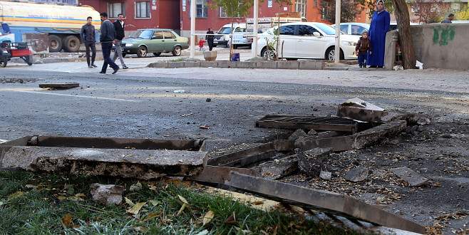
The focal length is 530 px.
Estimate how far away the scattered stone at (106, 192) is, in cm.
319.1
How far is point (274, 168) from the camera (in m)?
4.281
